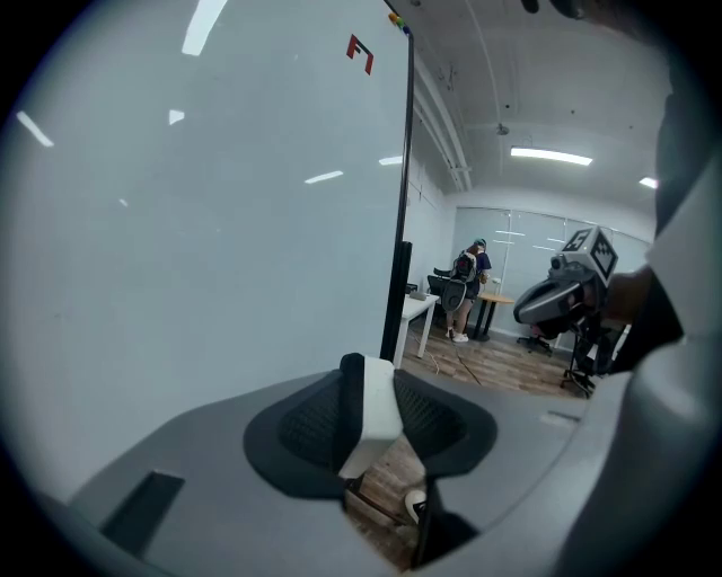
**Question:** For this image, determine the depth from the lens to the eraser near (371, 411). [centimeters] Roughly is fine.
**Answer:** about 8 centimeters

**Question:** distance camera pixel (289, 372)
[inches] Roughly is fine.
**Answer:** about 6 inches

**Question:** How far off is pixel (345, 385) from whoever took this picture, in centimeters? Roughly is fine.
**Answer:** about 9 centimeters

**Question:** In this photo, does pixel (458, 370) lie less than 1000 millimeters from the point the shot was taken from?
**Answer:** no

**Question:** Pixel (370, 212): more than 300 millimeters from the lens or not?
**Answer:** no

